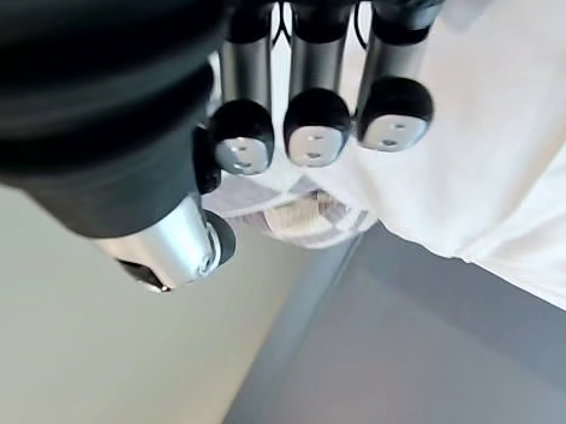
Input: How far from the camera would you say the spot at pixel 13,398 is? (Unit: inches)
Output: 41.0in
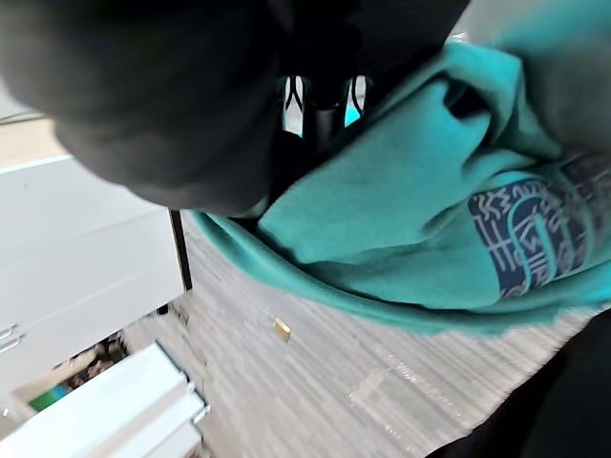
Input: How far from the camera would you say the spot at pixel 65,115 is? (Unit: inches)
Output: 2.0in
